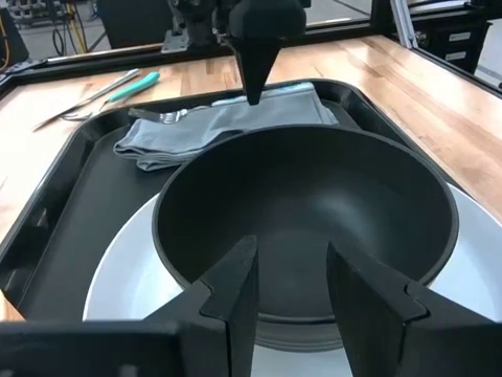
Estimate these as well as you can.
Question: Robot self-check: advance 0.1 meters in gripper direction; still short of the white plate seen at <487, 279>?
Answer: No

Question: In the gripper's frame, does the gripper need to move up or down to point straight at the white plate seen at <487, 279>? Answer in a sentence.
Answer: Shift down.

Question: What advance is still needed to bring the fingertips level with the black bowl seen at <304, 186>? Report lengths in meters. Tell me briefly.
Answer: 0.125 meters along the approach axis.

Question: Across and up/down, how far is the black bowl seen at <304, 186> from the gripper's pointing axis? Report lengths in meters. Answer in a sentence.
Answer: You'd move 0.019 meters to the right and 0.021 meters down.

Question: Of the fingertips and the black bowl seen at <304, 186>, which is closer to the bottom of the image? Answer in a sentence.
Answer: The fingertips are nearer the bottom of the image than the black bowl seen at <304, 186>.

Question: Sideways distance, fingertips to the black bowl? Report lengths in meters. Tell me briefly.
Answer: Something like 0.019 meters to the right.

